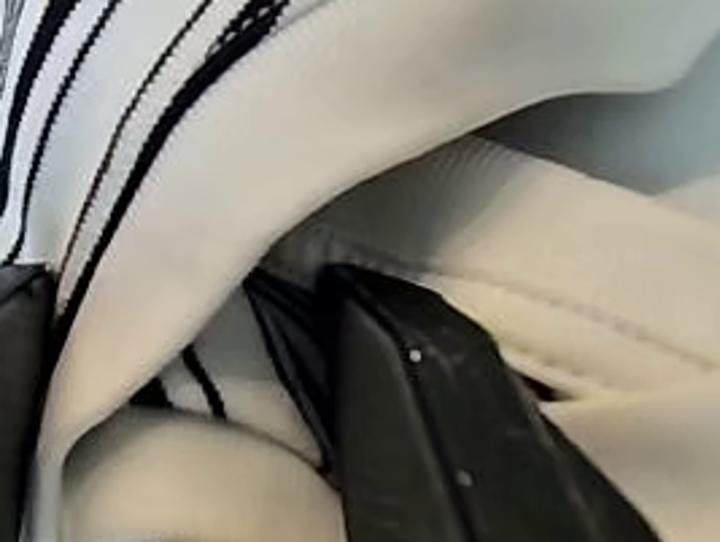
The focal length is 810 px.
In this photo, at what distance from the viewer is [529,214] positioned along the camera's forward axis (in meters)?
0.094

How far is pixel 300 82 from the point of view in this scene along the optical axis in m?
0.081

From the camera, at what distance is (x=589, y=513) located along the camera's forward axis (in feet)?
0.213

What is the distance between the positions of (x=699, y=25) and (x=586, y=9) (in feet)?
0.045

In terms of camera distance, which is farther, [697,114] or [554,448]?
[697,114]

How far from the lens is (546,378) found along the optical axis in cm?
9.1

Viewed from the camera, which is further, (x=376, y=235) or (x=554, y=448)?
(x=376, y=235)

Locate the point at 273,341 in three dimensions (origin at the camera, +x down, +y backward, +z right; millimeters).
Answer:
(8, -89, -9)

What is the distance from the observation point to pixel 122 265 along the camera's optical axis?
82mm

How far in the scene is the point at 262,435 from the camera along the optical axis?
0.085m

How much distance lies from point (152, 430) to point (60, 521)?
0.045 ft

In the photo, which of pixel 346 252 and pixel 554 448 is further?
pixel 346 252

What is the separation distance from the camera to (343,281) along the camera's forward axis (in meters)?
0.086

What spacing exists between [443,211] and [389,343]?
0.021m

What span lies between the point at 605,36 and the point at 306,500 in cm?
5.7

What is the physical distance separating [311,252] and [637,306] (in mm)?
35

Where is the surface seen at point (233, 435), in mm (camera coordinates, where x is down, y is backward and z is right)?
(17, -84, -13)

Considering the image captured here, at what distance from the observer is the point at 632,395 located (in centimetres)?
8.7

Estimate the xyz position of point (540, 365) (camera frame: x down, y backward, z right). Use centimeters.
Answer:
(1.0, -9.1, 1.9)

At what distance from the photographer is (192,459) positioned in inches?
3.21

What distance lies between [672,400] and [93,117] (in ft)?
0.218
